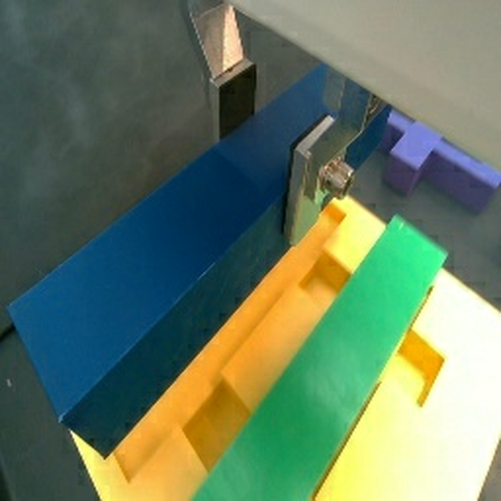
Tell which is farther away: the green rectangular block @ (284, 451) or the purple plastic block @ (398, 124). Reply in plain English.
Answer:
Probably the purple plastic block.
